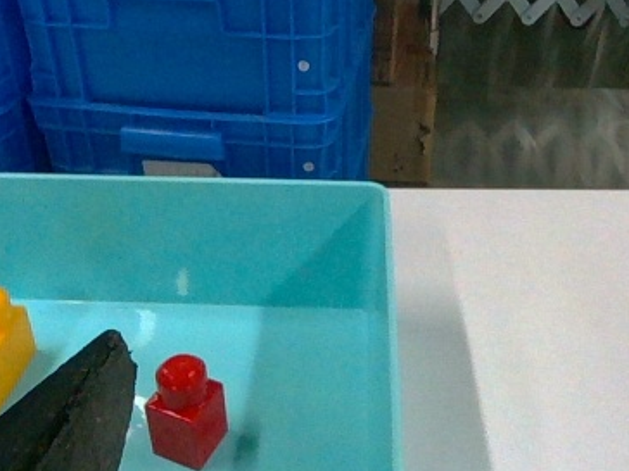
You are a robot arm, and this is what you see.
- the blue box at pixel [260, 276] left-right offset from the jaws: 7.6 cm left.
- the red block at pixel [187, 411] left-right offset from the jaws: 9.5 cm left.
- fingers to the red block at pixel [187, 411] forward along the tool axis: 16.7 cm.
